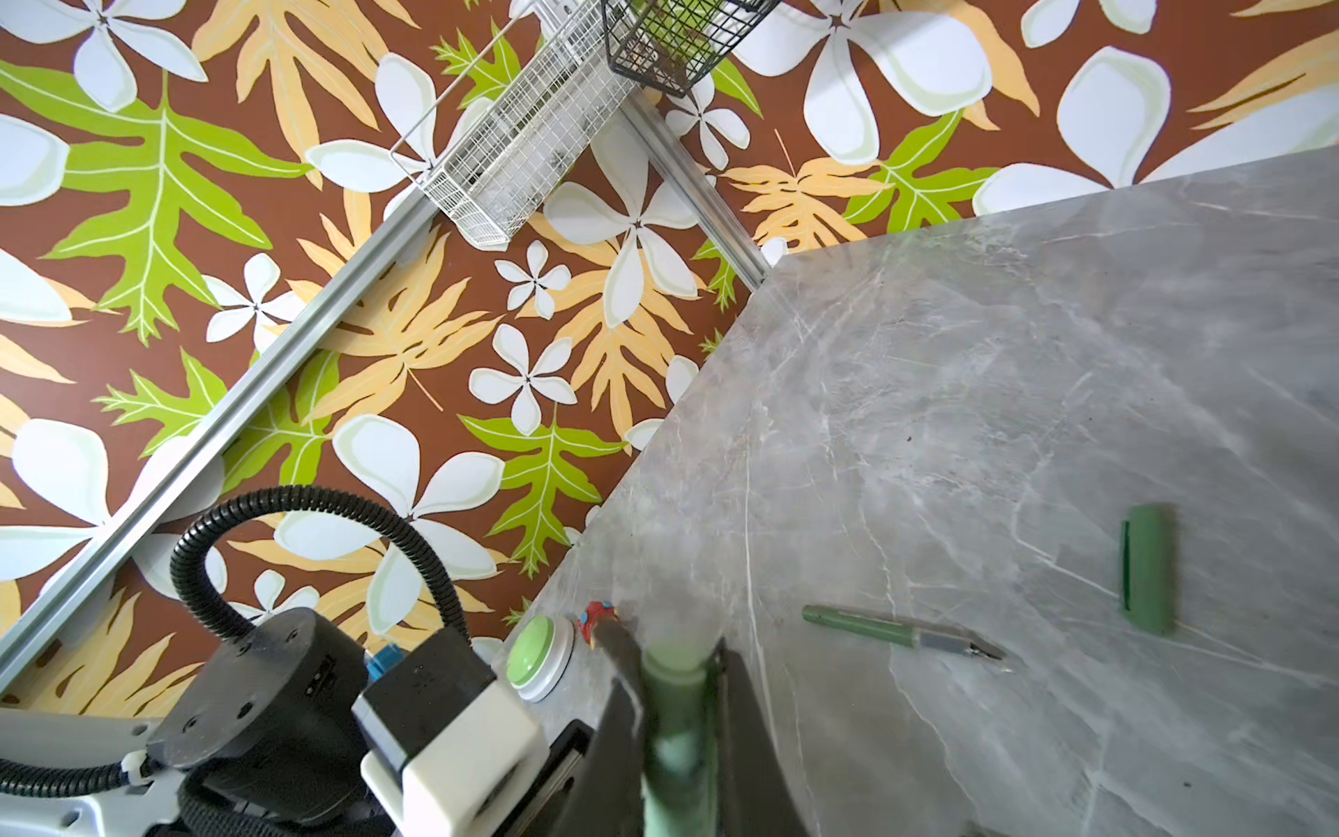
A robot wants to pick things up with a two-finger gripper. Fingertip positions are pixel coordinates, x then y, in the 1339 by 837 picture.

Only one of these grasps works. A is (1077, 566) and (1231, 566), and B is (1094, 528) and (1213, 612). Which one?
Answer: A

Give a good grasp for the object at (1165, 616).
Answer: [[1139, 649], [1159, 495]]

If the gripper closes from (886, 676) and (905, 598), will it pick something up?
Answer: Yes

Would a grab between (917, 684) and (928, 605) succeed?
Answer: Yes

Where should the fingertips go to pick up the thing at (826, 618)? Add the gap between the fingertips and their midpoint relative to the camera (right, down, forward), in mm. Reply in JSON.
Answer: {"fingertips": [[882, 654], [898, 614]], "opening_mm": 26, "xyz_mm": [139, 128, 295]}

